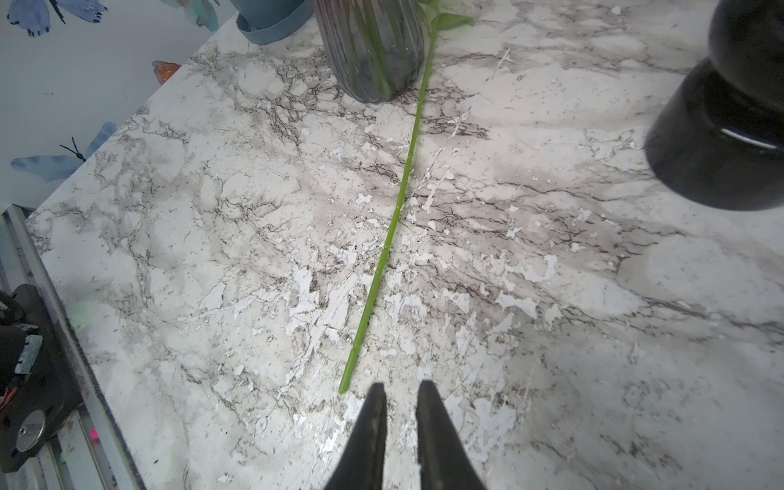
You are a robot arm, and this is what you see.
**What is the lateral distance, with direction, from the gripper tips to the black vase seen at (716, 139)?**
Roughly 183 millimeters to the right.

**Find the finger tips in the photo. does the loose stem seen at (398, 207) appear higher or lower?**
In the photo, the loose stem seen at (398, 207) appears higher than the finger tips.

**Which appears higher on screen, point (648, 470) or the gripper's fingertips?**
The gripper's fingertips are higher in the picture.

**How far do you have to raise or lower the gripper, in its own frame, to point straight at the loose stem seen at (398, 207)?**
9 millimeters up in the wrist view.

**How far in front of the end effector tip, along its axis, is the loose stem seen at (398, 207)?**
Estimated 159 millimeters.

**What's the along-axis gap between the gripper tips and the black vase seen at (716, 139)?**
About 104 millimeters, forward only.

